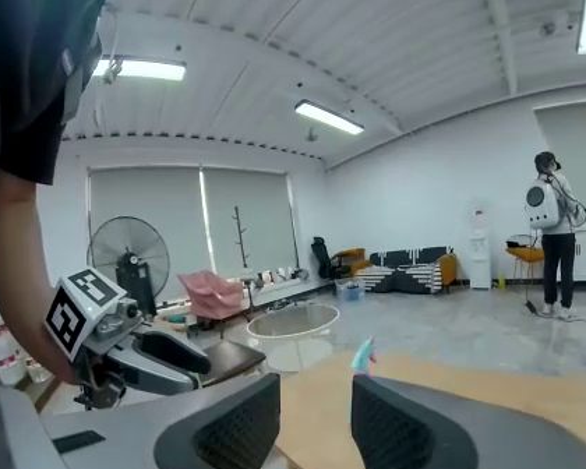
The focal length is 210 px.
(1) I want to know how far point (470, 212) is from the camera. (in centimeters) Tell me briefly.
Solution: The distance from the camera to point (470, 212) is 245.0 centimeters.
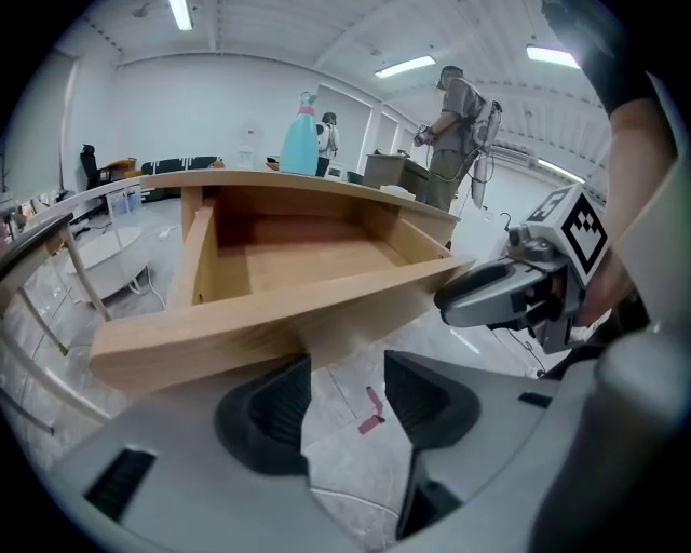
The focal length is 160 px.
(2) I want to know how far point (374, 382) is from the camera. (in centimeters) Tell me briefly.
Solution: The distance from the camera to point (374, 382) is 41.1 centimeters.
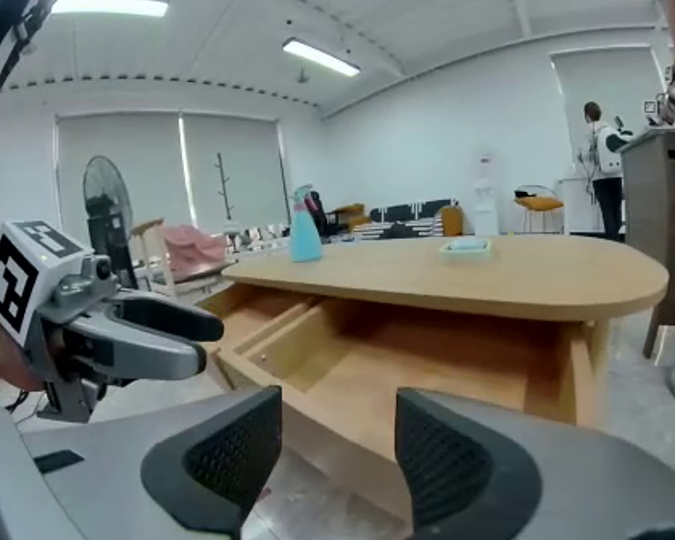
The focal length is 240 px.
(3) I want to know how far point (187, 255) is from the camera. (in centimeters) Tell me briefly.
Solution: The distance from the camera to point (187, 255) is 243.5 centimeters.
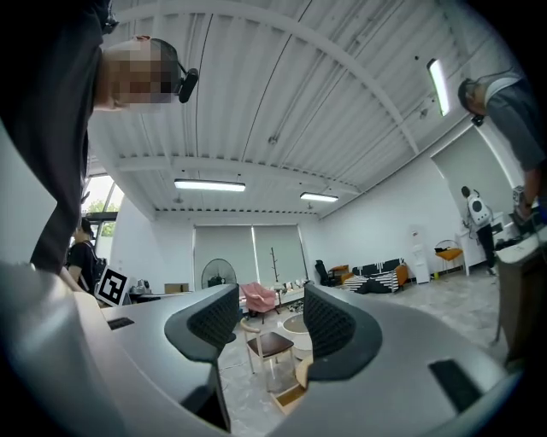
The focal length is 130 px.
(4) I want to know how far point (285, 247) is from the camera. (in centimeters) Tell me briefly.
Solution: The distance from the camera to point (285, 247) is 413.1 centimeters.
